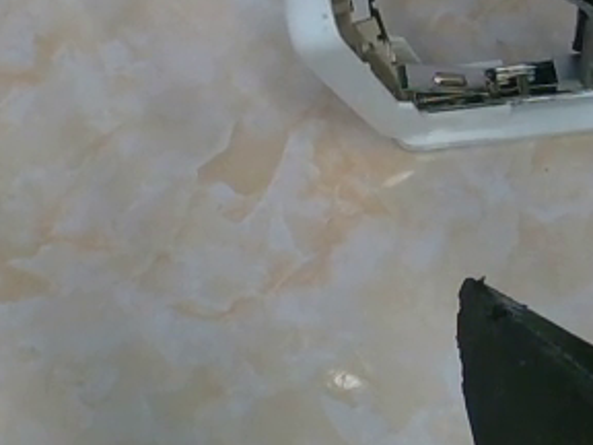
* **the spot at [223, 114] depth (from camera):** 0.351 m
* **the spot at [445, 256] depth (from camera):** 0.333 m
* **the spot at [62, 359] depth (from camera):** 0.330 m
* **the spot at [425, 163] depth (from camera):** 0.342 m
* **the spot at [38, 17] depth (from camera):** 0.367 m
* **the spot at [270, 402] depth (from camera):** 0.323 m
